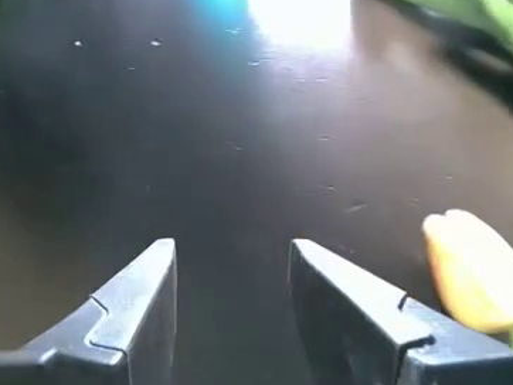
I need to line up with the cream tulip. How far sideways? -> right by 88 mm
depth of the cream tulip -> 160 mm
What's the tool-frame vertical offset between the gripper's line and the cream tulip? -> down by 31 mm
